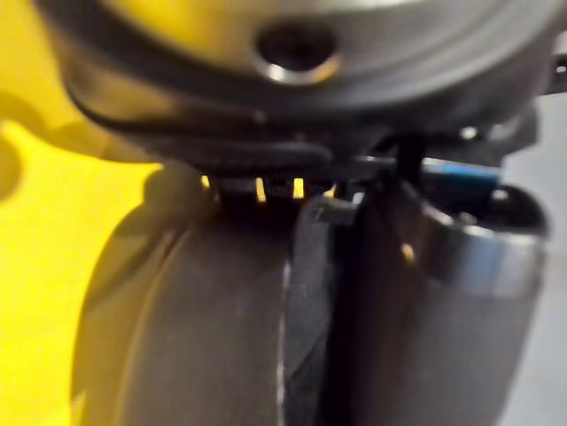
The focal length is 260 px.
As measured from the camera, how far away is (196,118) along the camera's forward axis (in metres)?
0.049

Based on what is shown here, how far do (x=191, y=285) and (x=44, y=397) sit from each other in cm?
4.4

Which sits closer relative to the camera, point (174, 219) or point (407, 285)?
point (407, 285)

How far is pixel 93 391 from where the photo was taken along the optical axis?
0.073 m

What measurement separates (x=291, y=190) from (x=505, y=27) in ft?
0.193

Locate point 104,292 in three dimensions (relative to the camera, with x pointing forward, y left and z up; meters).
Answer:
(0.078, 0.056, -0.019)

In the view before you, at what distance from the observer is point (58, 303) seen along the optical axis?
67mm

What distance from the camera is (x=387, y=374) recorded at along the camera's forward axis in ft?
0.182

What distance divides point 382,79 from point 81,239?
0.084 meters

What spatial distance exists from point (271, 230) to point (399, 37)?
49mm

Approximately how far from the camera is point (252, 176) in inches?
2.88

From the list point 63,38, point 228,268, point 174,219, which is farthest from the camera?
point 174,219

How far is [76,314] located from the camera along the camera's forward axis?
0.234 feet

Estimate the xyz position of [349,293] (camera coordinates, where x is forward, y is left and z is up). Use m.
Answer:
(0.065, -0.013, -0.016)

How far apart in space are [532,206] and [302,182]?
5.8 centimetres

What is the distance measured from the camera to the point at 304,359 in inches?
3.20

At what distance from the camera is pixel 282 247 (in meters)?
0.066

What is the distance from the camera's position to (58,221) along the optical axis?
2.68 inches

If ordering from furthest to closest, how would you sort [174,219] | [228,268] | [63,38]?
[174,219] > [228,268] > [63,38]

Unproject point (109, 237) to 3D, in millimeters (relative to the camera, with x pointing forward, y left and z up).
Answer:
(80, 56, -3)

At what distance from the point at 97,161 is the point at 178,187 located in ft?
0.089

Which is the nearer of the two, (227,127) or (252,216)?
(227,127)

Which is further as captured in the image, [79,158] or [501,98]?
[79,158]
